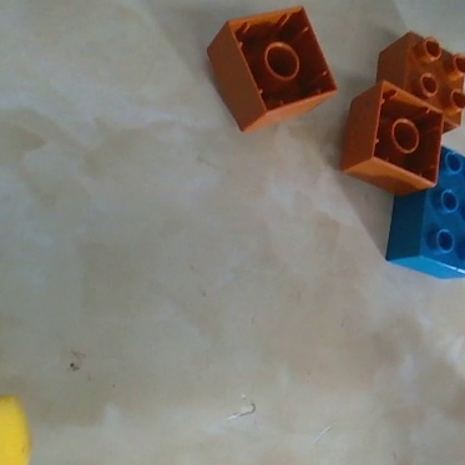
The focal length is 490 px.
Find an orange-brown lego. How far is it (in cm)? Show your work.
Location: (272, 74)
Edges: (217, 84), (319, 47)
Size in pixels = √((319 − 217)² + (84 − 47)²) = 109 px
Real size ≈ 3.7 cm
Depth = focal length × real size ÷ size in pixels = 490 × 3.7 ÷ 109 = 16.6 cm
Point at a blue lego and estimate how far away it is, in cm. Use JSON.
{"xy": [435, 223], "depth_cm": 18.8}
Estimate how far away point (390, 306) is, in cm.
19.7
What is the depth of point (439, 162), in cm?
18.9
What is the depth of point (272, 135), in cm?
18.2
